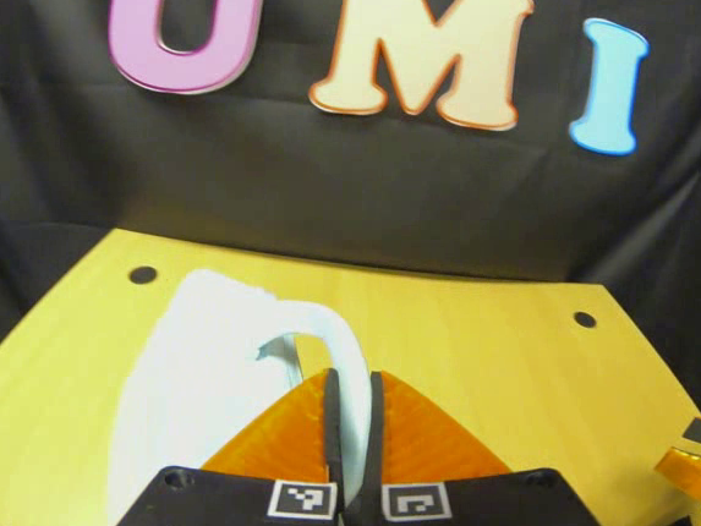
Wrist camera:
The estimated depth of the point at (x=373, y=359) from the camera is 53.8 cm.
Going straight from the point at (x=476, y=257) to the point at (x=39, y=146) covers 89.1 cm.
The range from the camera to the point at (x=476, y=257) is 70.7 cm.
